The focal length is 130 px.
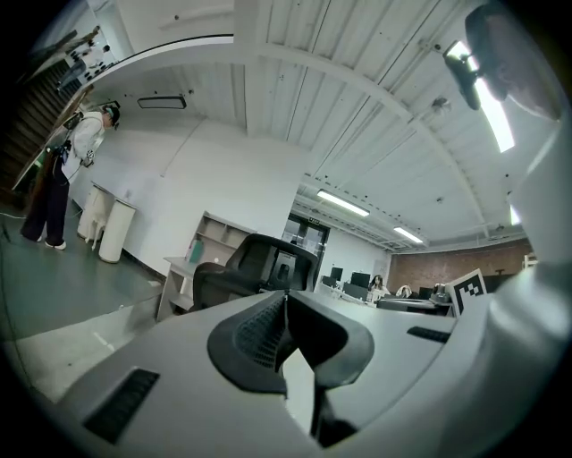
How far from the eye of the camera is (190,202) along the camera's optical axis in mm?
1562

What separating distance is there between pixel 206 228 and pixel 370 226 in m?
4.273

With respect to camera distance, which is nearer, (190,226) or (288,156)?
(190,226)

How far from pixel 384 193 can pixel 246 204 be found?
2.743 m

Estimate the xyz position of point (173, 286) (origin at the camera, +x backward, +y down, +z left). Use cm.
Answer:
(-113.7, 65.0, 120.3)

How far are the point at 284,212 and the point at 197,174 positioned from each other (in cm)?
135.8

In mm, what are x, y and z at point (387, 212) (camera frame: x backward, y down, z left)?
(-3018, -366, -2645)

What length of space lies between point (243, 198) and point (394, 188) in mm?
2751

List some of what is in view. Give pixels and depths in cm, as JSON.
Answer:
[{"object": "chair", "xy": [260, 264], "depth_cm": 44.5}, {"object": "desk", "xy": [180, 269], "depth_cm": 102.4}]

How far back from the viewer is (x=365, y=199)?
287.3 centimetres

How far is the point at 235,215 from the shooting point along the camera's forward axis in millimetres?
1654

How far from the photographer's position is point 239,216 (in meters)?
1.661

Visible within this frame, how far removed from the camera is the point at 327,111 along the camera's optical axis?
1371 millimetres

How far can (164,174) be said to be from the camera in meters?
1.535

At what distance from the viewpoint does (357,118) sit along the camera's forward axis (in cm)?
131.8

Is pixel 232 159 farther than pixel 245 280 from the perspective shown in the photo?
Yes

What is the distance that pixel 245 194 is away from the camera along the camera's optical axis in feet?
5.670

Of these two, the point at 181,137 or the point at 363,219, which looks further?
the point at 363,219
